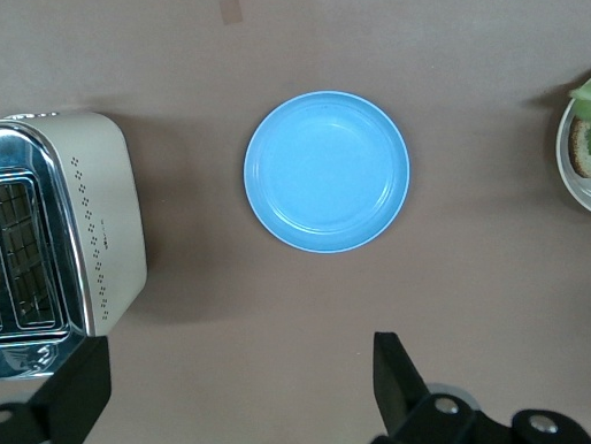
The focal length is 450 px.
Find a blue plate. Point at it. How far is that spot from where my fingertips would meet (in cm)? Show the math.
Where the fingertips would meet: at (244, 342), depth ≈ 16.4 cm
Blue plate: at (327, 168), depth ≈ 54.8 cm
Ahead = object depth − fingertip depth = 54.8 − 16.4 = 38.4 cm
Right of the fingertips ≈ 7.7 cm
Down from the fingertips ≈ -6.9 cm
Total distance = √(ahead² + right² + down²) = √(38.4² + 7.7² + (-6.9)²) = 39.8 cm
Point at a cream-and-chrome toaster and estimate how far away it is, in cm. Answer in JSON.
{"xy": [45, 177], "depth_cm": 38.8}
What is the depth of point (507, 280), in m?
0.572
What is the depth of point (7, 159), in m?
0.383
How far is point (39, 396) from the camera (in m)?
0.115
